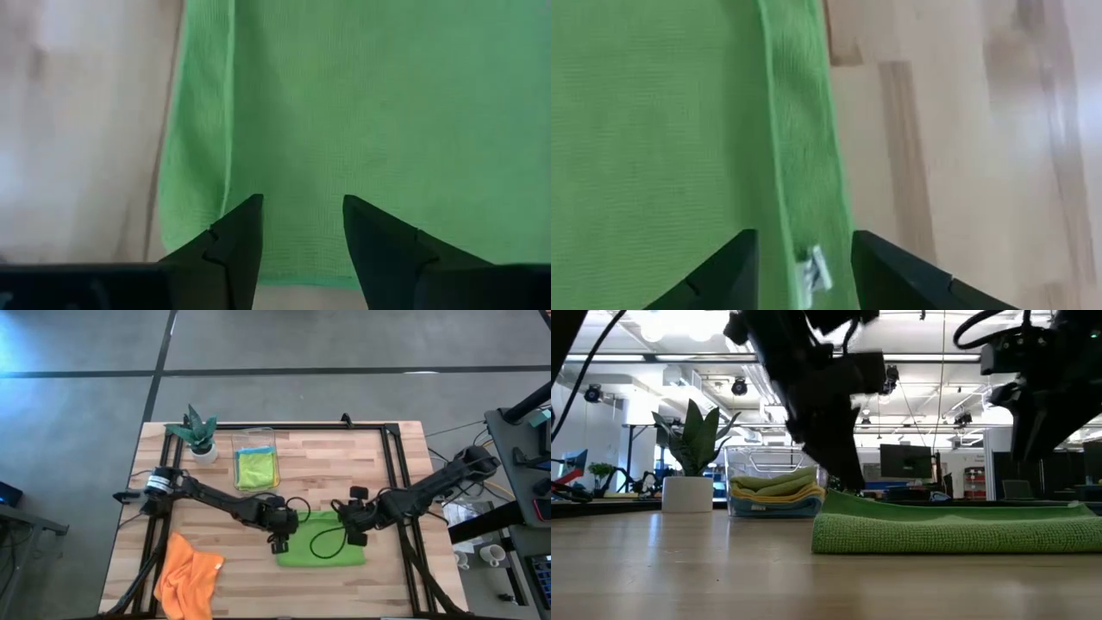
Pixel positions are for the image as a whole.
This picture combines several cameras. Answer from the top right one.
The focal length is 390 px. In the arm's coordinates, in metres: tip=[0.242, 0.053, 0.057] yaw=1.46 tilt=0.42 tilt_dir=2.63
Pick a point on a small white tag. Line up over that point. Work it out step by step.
Small white tag: pixel (814, 273)
Spot straight below the gripper: (776, 226)
Offset right in the picture ≈ 0.018 m
Offset up in the picture ≈ -0.022 m
Picture right, in the arm's axes = (cos(yaw), sin(yaw)) = (cos(1.46), sin(1.46)) = (0.111, 0.994)
Picture up, in the arm's axes = (-sin(yaw), cos(yaw)) = (-0.994, 0.111)
Move = offset right × picture right + offset up × picture up = 0.018 × (0.111, 0.994) + (-0.022) × (-0.994, 0.111) = (0.024, 0.015) m
Goal = tip + move = (0.242, 0.053) + (0.024, 0.015) = (0.266, 0.068) m
Length of the move = √(0.024² + 0.015²) = 0.028 m
Lined up before the move (within 0.02 m)? 0.028 ≥ 0.02, so no
